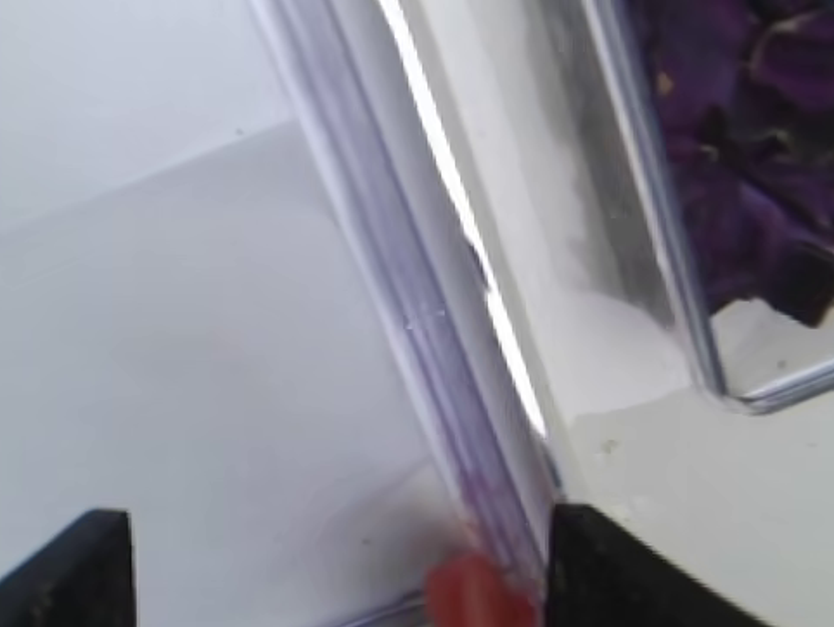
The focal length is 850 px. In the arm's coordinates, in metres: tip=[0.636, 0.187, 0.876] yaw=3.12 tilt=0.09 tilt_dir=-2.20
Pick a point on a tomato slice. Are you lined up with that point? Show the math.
Tomato slice: pixel (481, 620)
Spot straight below the gripper: (317, 371)
Gap right in the picture: about 0.033 m
Gap up in the picture: about -0.042 m
Picture right, in the arm's axes = (cos(yaw), sin(yaw)) = (cos(3.12), sin(3.12)) = (-1.000, 0.022)
Picture up, in the arm's axes = (-sin(yaw), cos(yaw)) = (-0.022, -1.000)
Move = gap right * picture right + gap up * picture up = 0.033 * (-1.000, 0.022) + (-0.042) * (-0.022, -1.000) = (-0.032, 0.043) m
Target = tip + move = (0.636, 0.187) + (-0.032, 0.043) = (0.604, 0.230) m
Distance to move = sqrt((-0.032)^2 + 0.043^2) = 0.054 m
Lined up (within 0.02 m)? 0.054 >= 0.02, so no
